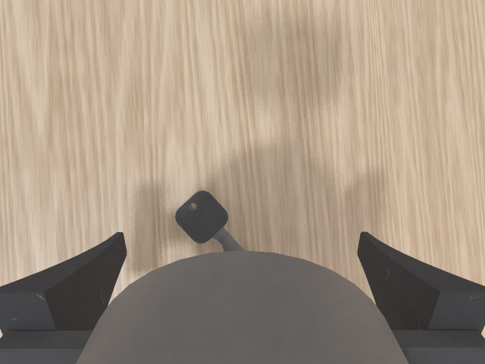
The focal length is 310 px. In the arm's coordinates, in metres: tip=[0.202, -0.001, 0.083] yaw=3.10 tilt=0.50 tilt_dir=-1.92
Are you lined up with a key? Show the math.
Key: pixel (206, 221)
Spot straight below the gripper: (232, 234)
Error right in the picture ≈ -0.013 m
Error up in the picture ≈ 0.007 m
Picture right, in the arm's axes = (cos(yaw), sin(yaw)) = (cos(3.10), sin(3.10)) = (-0.999, 0.042)
Picture up, in the arm's axes = (-sin(yaw), cos(yaw)) = (-0.042, -0.999)
Move = error right * picture right + error up * picture up = -0.013 * (-0.999, 0.042) + 0.007 * (-0.042, -0.999) = (0.013, -0.008) m
Target = tip + move = (0.202, -0.001) + (0.013, -0.008) = (0.215, -0.009) m
Length of the move = sqrt(0.013^2 + (-0.008)^2) = 0.015 m
Lined up (within 0.02 m)? 0.015 < 0.02, so yes
